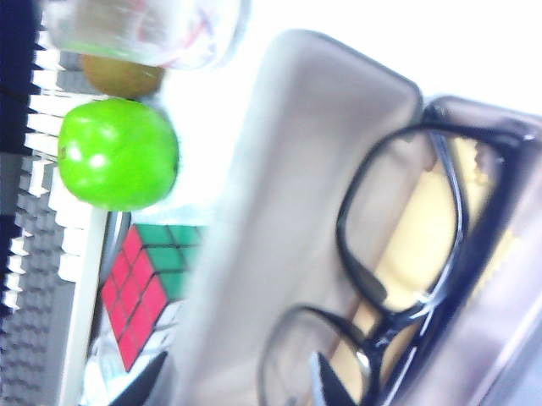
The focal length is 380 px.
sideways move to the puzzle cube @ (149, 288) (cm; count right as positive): -5.5
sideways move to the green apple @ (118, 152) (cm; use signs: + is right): -9.3
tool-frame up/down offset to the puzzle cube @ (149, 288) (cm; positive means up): -4.9
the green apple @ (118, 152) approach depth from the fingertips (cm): 16.3
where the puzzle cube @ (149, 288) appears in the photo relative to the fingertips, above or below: above
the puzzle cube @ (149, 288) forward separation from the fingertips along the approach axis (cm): 8.1
